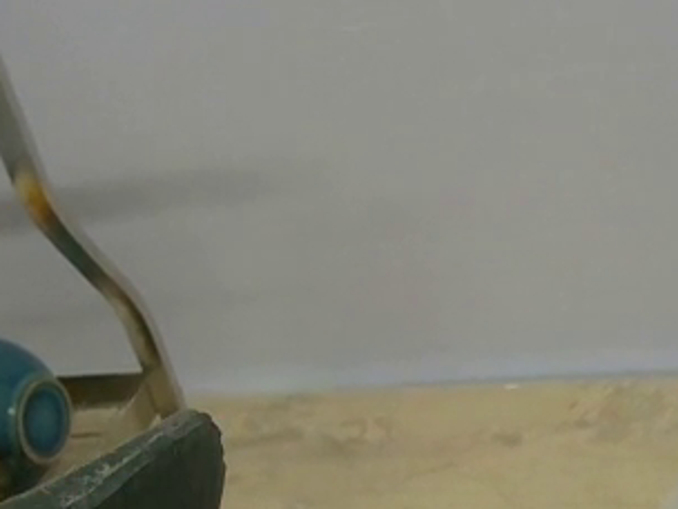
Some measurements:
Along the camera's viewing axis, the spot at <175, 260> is 85 centimetres out.
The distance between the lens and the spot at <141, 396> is 74 centimetres.
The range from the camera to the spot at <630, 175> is 70 centimetres.
